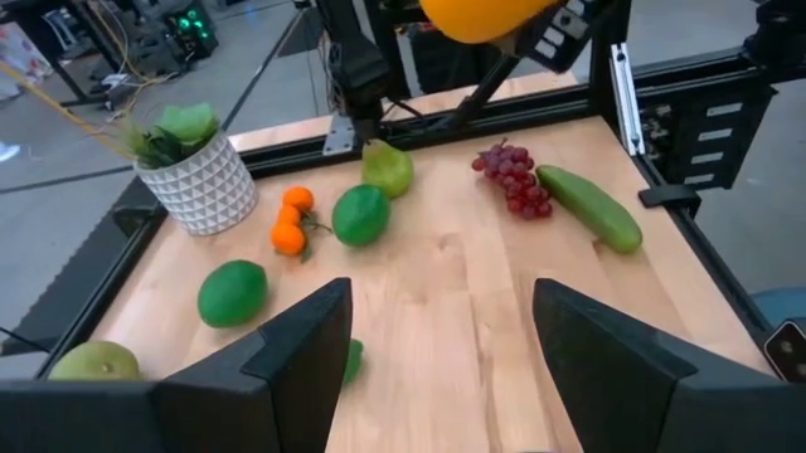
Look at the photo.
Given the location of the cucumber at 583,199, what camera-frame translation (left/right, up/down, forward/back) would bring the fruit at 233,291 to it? 389 millimetres to the right, 102 millimetres up, 12 millimetres forward.
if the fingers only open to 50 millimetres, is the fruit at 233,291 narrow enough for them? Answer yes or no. No.
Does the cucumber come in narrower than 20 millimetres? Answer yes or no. No.
